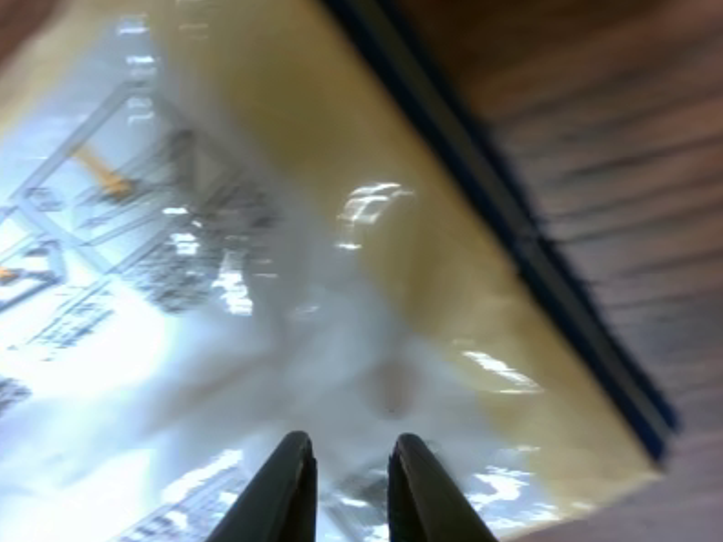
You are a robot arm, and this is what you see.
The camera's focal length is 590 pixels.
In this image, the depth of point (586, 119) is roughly 9.2 centimeters.
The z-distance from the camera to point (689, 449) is 13.0 centimeters.
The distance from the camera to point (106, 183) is 9.8 centimeters.
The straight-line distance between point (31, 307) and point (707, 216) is 12.0 centimeters.
